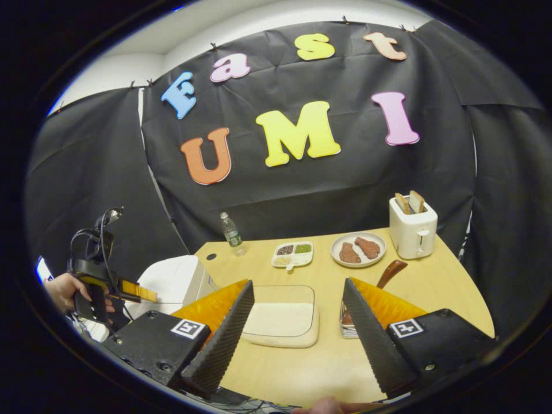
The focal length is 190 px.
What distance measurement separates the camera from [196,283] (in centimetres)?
41.2

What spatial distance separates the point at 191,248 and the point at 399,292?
3.956 feet

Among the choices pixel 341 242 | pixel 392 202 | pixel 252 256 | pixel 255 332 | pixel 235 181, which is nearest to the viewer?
pixel 255 332

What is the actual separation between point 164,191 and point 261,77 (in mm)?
952

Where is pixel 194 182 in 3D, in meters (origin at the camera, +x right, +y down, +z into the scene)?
(-0.481, -0.161, 0.994)

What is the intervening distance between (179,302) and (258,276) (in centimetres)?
35.5

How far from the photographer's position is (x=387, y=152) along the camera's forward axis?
0.697m

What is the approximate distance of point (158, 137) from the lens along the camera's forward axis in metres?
0.883

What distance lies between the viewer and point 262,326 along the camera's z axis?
14.54 inches

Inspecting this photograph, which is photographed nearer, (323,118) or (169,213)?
(323,118)

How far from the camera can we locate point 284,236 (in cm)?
95.5

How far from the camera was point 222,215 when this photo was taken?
0.765m

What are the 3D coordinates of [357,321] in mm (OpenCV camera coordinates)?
(51, 85, 90)

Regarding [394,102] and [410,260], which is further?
[394,102]

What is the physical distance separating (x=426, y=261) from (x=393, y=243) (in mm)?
166

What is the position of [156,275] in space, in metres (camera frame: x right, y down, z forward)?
(-0.394, 0.240, 0.461)

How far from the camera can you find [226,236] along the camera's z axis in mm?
776

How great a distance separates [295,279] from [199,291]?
314mm

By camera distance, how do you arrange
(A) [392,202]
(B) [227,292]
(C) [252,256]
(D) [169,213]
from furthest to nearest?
(D) [169,213] → (C) [252,256] → (A) [392,202] → (B) [227,292]

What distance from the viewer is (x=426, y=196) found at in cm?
69.1

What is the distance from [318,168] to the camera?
0.820 meters

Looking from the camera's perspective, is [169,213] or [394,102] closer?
[394,102]

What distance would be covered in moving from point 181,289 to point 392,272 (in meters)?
0.465
